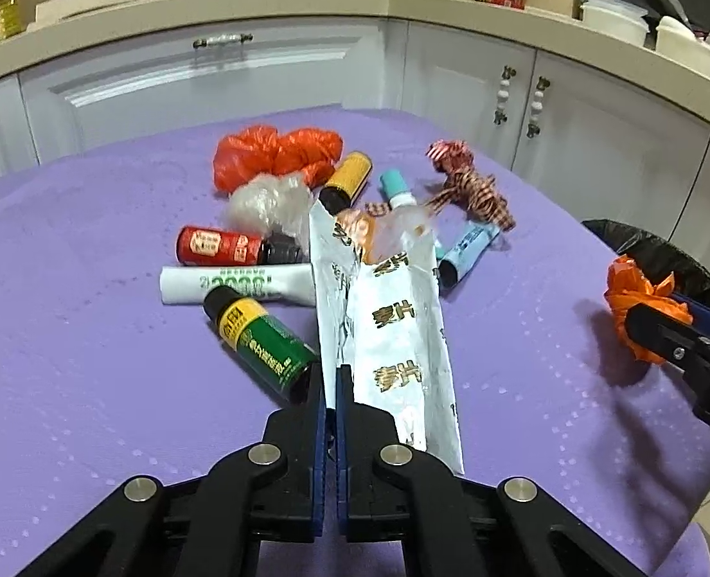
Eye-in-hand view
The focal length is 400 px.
Query: quick check: the purple tabletop @ (9, 379) or the spot at pixel (310, 491) closer to cam?
A. the spot at pixel (310, 491)
B. the purple tabletop @ (9, 379)
Result: A
Query: depth of the long silver foil wrapper @ (395, 340)
A. 23 centimetres
B. 14 centimetres
Result: B
Query: Which of the spot at pixel (536, 228) and the spot at pixel (150, 257) is at the greater distance from the camera?
A. the spot at pixel (536, 228)
B. the spot at pixel (150, 257)
Result: A
Query: Estimate how far the spot at pixel (302, 297) lies from the long silver foil wrapper @ (395, 340) in the physical scene.
A. 11 centimetres
B. 7 centimetres
C. 5 centimetres
Result: B
Query: closer one? the spot at pixel (33, 331) / the spot at pixel (69, 400)
A. the spot at pixel (33, 331)
B. the spot at pixel (69, 400)
Result: B
